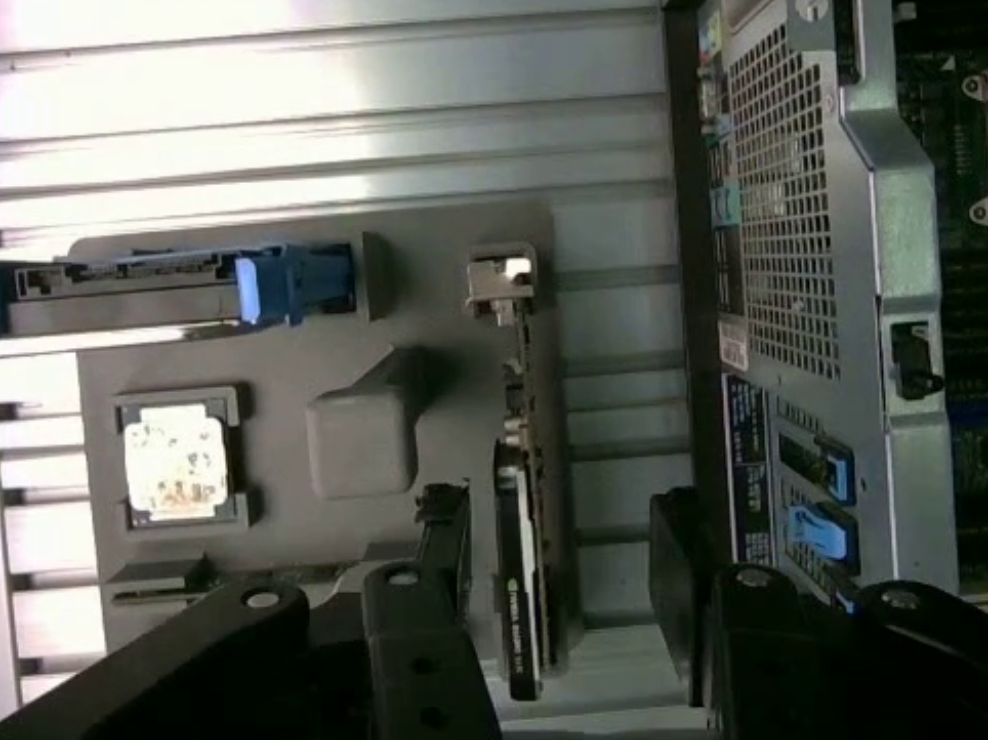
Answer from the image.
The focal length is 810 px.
> Does the square silver processor chip at (x=175, y=449) stretch wider than 0.02 m?
yes
> What's the camera's distance to the square silver processor chip at (x=175, y=449)? Answer in a sentence.
Along the camera's viewing axis, the square silver processor chip at (x=175, y=449) is 0.348 m out.
